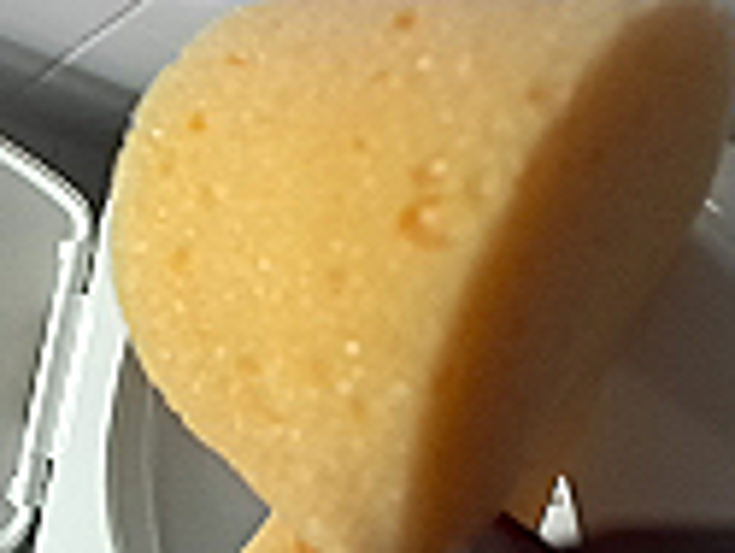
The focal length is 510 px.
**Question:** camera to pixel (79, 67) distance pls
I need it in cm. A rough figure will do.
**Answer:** 43

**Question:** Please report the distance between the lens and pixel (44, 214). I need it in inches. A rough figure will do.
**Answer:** 16

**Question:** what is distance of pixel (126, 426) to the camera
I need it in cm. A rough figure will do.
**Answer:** 38

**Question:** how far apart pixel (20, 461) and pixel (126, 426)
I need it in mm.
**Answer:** 97

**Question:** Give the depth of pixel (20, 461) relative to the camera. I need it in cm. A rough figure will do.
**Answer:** 39

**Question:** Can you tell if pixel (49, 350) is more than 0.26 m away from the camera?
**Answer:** yes

